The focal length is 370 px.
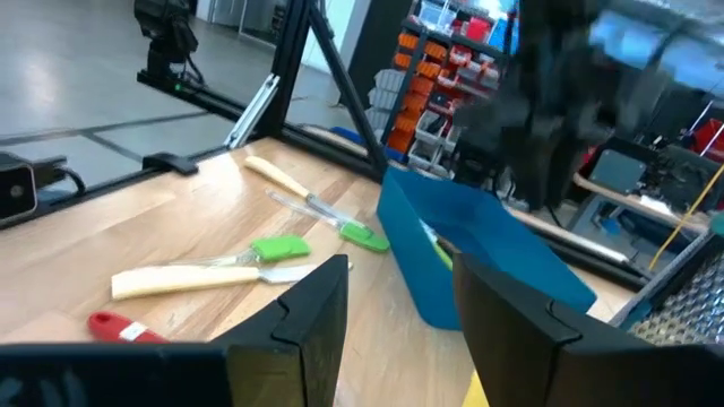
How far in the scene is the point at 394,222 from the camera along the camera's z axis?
47.1cm

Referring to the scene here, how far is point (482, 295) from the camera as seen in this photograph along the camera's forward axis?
0.084m

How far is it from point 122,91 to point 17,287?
336.1 centimetres

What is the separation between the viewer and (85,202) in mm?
348

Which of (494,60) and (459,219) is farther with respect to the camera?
(494,60)

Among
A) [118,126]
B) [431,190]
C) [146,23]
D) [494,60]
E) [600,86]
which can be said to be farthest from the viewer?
[118,126]

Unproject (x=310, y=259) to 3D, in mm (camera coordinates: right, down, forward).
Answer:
(-57, 57, 392)

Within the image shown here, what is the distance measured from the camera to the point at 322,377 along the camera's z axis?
0.072m

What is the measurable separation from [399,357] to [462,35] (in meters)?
2.106

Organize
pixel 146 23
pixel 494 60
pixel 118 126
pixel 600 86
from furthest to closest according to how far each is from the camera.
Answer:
pixel 118 126, pixel 494 60, pixel 146 23, pixel 600 86

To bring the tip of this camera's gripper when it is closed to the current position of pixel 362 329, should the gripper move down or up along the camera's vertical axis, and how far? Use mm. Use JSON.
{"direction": "down", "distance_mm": 91}

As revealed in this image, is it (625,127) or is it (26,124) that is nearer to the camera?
(625,127)

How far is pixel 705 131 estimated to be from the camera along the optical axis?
3.350 metres

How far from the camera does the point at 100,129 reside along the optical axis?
2.296 m

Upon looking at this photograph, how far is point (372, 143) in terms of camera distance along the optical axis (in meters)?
0.639

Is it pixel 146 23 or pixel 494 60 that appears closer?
pixel 146 23

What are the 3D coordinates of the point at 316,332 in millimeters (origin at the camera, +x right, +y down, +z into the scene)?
(-8, 23, 66)

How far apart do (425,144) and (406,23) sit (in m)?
0.774

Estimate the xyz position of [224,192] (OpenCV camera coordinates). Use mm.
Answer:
(-172, -17, 453)

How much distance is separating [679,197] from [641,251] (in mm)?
698

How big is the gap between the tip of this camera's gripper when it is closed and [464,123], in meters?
0.222

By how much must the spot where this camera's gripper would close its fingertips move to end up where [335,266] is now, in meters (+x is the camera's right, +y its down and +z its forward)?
(-0.018, -0.003, -0.014)

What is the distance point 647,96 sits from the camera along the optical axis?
0.916 ft

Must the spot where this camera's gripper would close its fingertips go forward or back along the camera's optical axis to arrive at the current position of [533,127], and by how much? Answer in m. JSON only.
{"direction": "forward", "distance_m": 0.190}

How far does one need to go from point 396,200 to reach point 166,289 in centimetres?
28.1

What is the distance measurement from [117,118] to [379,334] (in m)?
2.878

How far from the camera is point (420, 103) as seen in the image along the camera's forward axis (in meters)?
2.458
